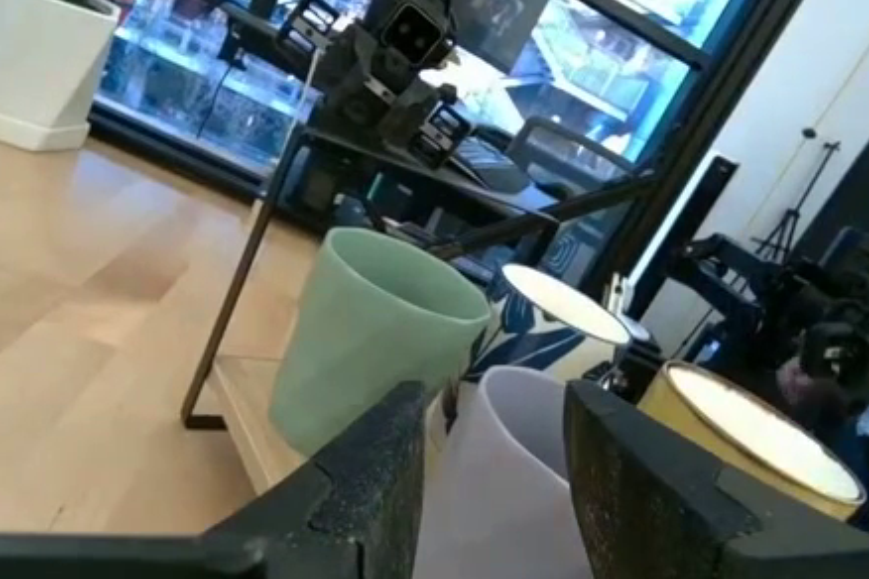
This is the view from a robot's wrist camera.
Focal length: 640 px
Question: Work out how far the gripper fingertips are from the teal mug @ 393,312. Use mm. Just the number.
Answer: 175

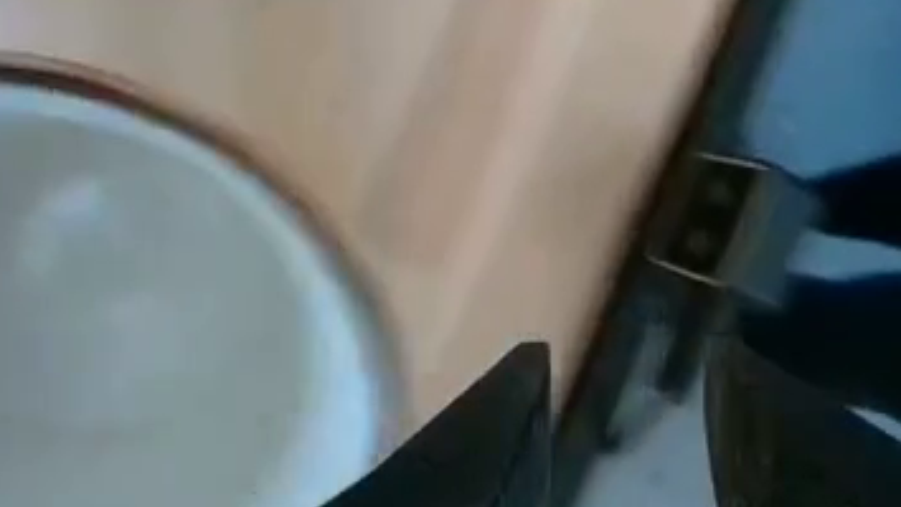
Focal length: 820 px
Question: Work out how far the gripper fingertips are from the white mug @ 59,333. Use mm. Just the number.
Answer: 170

